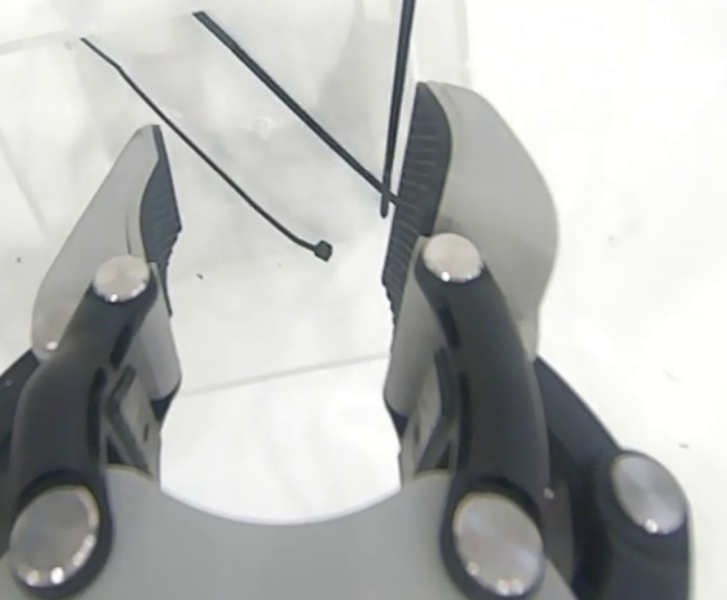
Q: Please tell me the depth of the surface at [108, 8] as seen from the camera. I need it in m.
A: About 0.119 m from the camera.
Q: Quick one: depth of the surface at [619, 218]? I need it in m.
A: Somewhere near 0.182 m.
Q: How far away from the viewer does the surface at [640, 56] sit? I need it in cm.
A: Somewhere near 15.1 cm.
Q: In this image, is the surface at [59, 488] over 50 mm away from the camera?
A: Yep
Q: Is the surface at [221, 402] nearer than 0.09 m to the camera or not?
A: Nope
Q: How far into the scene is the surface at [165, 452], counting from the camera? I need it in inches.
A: I'd estimate 8.5 in.
